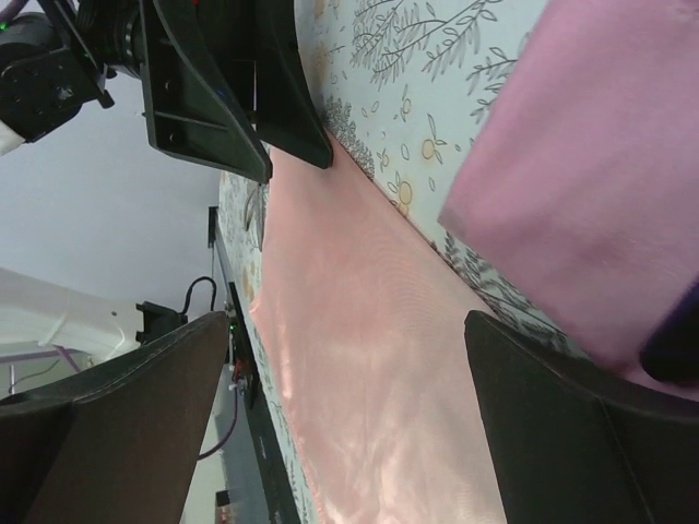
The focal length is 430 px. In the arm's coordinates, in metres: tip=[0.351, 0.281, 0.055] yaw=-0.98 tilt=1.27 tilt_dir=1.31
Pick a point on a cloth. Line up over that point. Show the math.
Cloth: pixel (360, 310)
Where the gripper would land: (447, 312)
Error right in the picture ≈ -0.078 m
Error up in the picture ≈ -0.013 m
Picture right, in the arm's axes = (cos(yaw), sin(yaw)) = (cos(-0.98), sin(-0.98)) = (0.557, -0.830)
Picture up, in the arm's axes = (-sin(yaw), cos(yaw)) = (0.830, 0.557)
Move = error right · picture right + error up · picture up = -0.078 · (0.557, -0.830) + (-0.013) · (0.830, 0.557) = (-0.054, 0.057) m
Goal = tip + move = (0.351, 0.281) + (-0.054, 0.057) = (0.297, 0.338) m
Length of the move = √((-0.054)² + 0.057²) = 0.079 m
Lined up already (within 0.02 m)? 0.079 ≥ 0.02, so no
